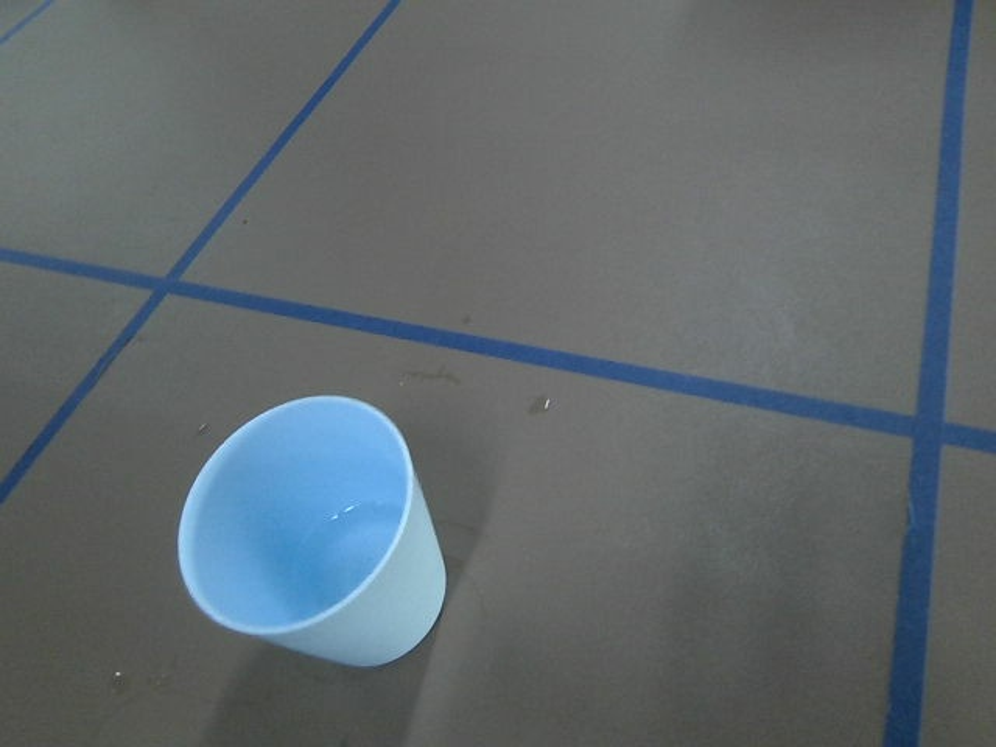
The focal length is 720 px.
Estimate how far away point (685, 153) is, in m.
0.402
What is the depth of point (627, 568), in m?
0.273
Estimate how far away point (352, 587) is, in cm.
28.1
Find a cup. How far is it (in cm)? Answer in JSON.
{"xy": [308, 548], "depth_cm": 28.4}
